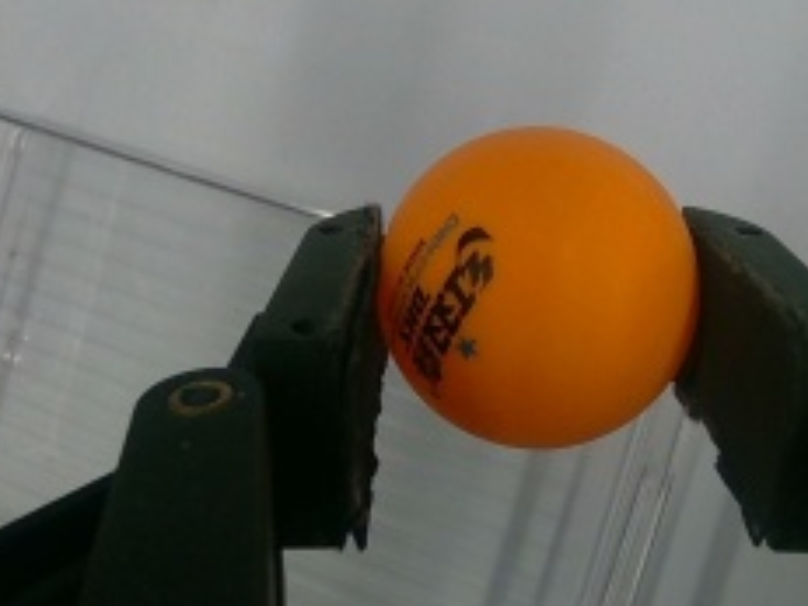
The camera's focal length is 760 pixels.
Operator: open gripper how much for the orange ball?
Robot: That'd be about 3.5cm.
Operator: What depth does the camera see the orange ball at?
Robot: Maybe 7.4cm.
